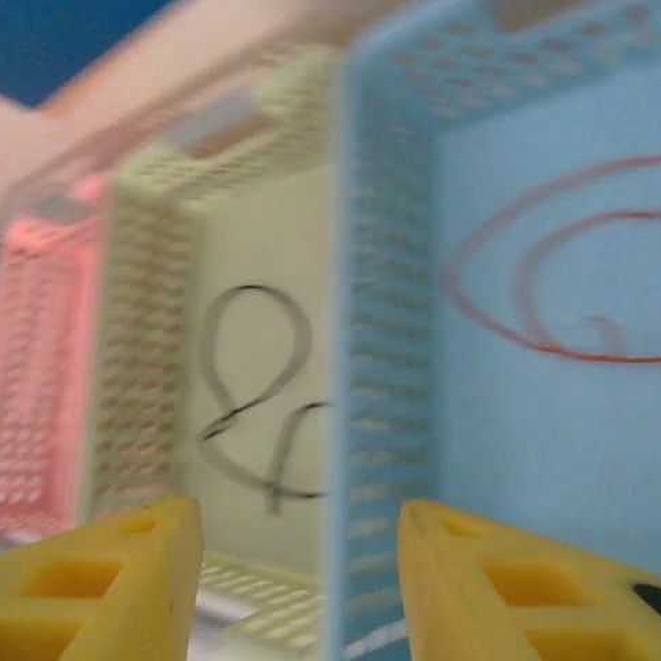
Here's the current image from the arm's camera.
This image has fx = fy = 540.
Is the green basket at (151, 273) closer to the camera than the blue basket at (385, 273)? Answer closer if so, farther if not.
farther
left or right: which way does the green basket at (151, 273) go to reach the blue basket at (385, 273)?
right
